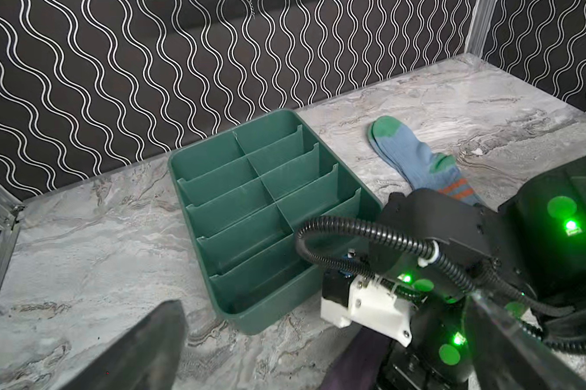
The lateral shift required before the jaws line up with the green divided tray at 258,178 is 10 centimetres left.
Along where the gripper points, the separation between its tips and the green divided tray at 258,178 is 34 centimetres.
